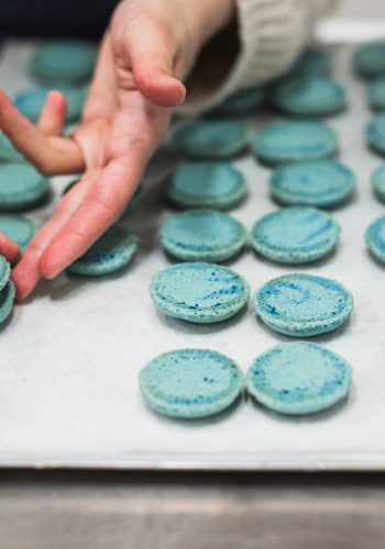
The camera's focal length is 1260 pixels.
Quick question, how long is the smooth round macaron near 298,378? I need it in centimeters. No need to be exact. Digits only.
4

